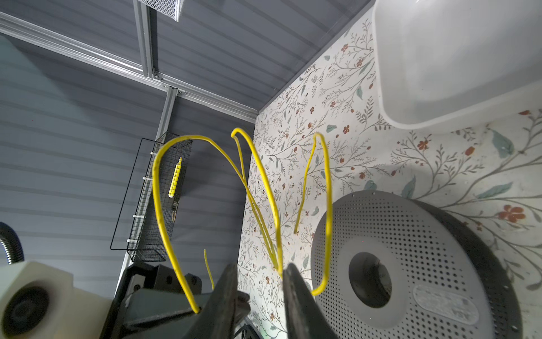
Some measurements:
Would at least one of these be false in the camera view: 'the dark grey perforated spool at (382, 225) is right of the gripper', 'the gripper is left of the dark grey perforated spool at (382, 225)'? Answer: no
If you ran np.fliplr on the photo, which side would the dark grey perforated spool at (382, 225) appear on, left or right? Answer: left
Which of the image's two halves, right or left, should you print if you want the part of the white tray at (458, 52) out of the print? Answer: left
